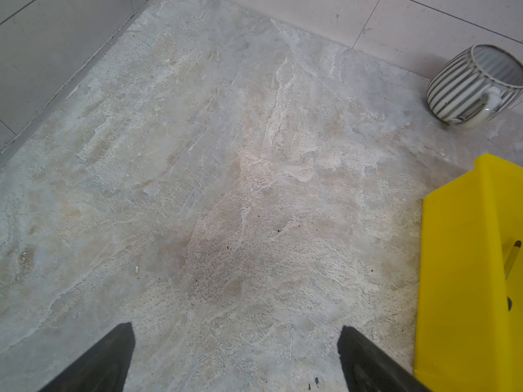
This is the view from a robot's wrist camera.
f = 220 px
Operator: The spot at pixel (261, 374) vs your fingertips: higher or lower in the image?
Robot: Lower.
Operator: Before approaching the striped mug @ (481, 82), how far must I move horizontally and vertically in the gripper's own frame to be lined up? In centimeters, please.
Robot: 30.0 centimeters right, then 8.7 centimeters up.
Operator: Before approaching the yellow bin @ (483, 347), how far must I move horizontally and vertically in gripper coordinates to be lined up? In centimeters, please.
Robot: 17.0 centimeters right, then 6.9 centimeters down.
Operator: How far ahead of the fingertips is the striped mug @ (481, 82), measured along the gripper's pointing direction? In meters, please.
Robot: 0.244 meters.
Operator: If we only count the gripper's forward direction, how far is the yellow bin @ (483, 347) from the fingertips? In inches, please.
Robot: 1.2 inches.
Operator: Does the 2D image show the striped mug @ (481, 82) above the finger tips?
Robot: Yes.
